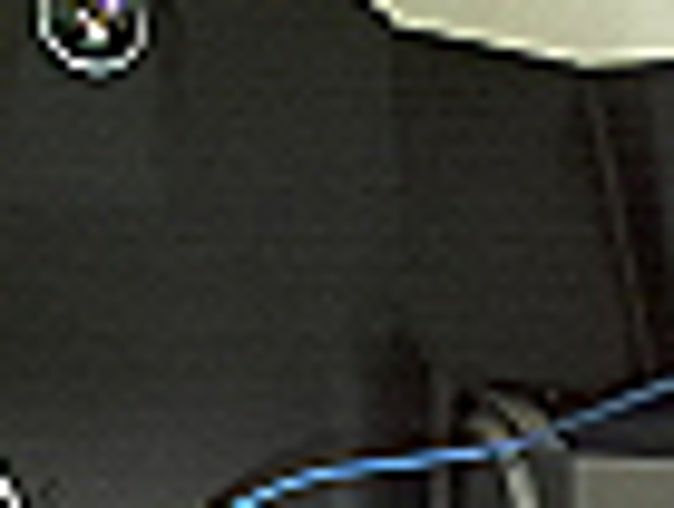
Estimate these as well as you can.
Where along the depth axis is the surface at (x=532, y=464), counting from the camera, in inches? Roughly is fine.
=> 15
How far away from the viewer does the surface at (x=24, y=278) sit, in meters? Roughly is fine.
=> 0.42
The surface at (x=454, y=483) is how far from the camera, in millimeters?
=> 405
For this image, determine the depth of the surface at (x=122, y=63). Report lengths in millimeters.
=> 456
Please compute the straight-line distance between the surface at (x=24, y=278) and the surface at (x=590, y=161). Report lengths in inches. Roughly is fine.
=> 15
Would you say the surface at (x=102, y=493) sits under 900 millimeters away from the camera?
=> yep
